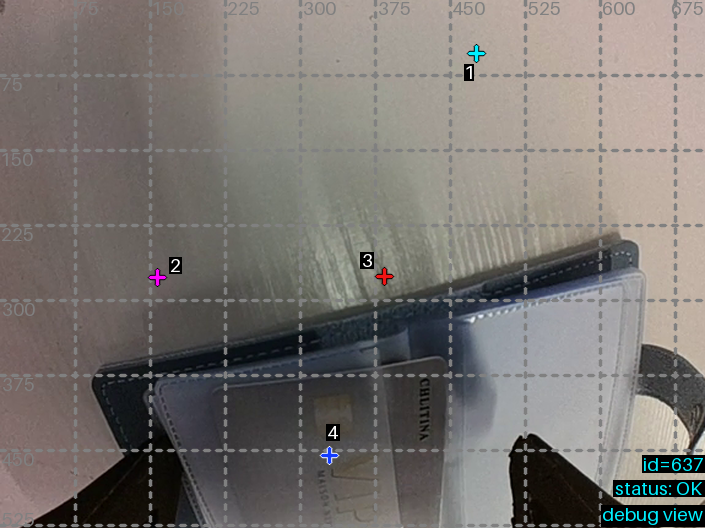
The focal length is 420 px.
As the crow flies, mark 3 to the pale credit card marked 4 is 5 centimeters.
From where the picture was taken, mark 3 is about 10 centimeters away.
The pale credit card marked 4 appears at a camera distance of 9 centimeters.
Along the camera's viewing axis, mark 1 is 9 centimeters out.
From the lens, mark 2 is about 9 centimeters away.
